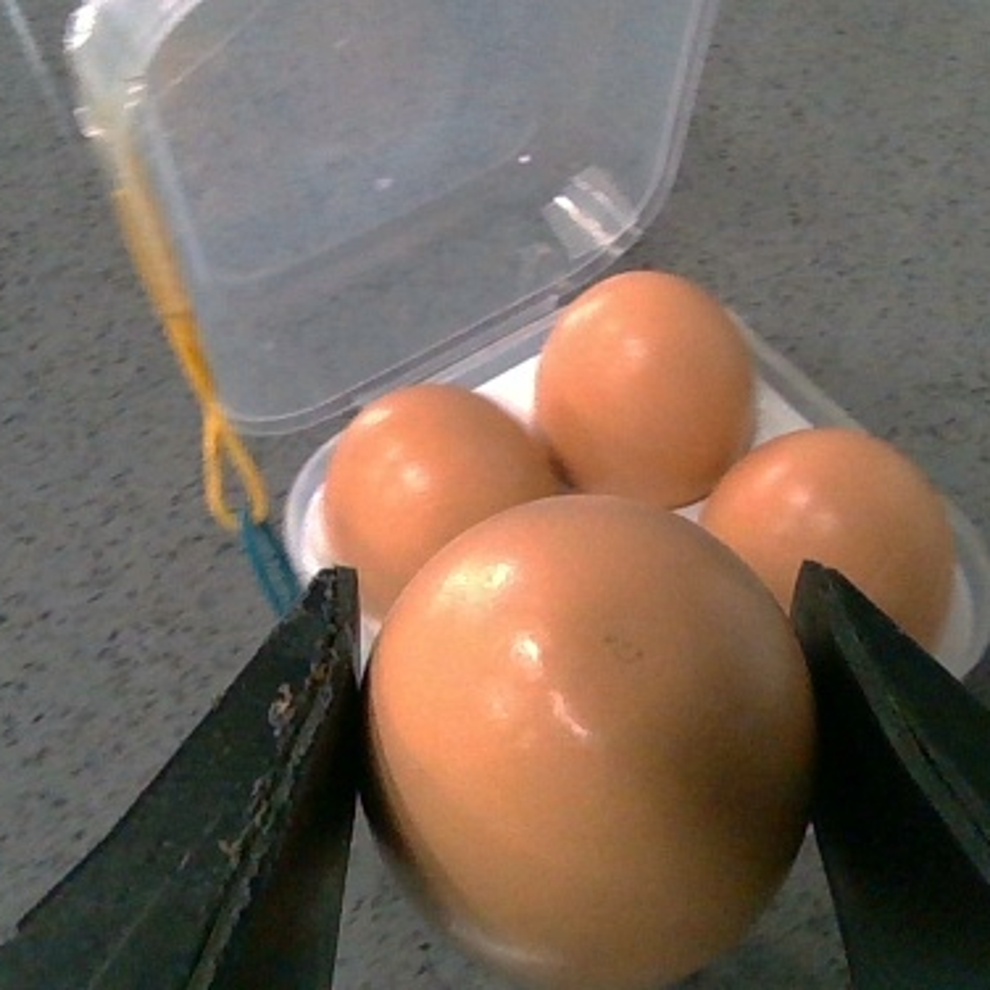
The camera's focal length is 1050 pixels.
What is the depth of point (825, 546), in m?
0.161
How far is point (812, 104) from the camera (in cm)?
31.8
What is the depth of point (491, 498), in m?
0.173
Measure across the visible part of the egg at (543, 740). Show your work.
Real span: about 3.7 cm
Edges: (371, 736), (816, 747)
Span in the image = sqrt((816 - 371)^2 + (747 - 736)^2) = 445 px
